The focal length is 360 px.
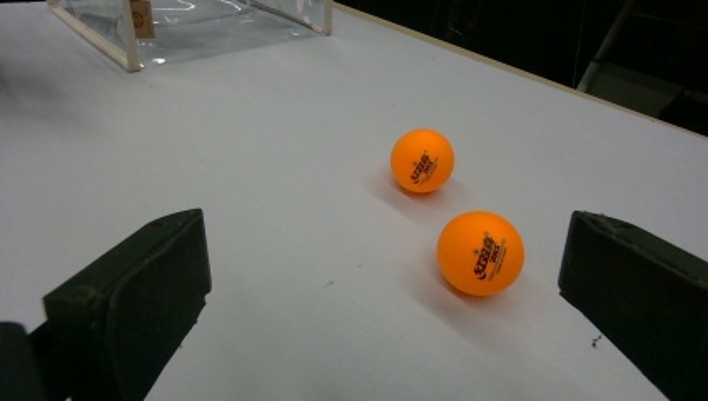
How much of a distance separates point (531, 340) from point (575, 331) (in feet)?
0.08

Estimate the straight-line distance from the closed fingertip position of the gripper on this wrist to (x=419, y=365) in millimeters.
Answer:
77

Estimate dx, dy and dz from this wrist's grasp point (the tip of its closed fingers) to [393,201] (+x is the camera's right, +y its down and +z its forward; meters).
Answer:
(0.016, -0.006, 0.118)

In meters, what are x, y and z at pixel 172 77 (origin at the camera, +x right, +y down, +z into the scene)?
(-0.164, -0.111, 0.328)

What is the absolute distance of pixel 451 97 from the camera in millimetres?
364

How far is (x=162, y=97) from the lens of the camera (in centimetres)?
29.8

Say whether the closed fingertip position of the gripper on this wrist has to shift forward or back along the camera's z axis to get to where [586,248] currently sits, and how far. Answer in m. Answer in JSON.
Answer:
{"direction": "back", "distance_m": 0.031}

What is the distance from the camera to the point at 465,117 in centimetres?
33.3

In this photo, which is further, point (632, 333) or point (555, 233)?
point (555, 233)

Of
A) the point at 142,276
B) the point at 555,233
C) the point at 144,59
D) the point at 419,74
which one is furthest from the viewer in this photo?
the point at 419,74

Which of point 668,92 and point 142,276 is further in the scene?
point 668,92

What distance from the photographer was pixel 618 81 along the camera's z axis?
1306 millimetres

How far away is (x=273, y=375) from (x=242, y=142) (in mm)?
169

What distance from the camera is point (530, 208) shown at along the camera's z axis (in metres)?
0.24

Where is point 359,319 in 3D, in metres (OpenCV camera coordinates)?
(0.003, 0.055, 0.165)

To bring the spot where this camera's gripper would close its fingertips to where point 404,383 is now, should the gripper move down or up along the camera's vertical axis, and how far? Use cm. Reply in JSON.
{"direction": "down", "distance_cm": 6.7}

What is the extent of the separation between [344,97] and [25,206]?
242 millimetres

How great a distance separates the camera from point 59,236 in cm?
18.1

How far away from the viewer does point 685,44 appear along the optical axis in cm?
109.8

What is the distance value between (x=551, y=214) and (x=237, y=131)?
0.23m

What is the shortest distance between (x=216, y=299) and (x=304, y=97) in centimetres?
21.4

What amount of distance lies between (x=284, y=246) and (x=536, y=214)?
163 mm

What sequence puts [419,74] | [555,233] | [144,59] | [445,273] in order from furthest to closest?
[419,74], [144,59], [555,233], [445,273]

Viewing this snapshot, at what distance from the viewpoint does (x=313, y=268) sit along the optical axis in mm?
184

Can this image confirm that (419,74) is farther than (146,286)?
Yes

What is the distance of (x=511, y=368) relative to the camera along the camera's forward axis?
0.15 m

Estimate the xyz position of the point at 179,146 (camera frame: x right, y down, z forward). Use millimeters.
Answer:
(-120, -37, 250)
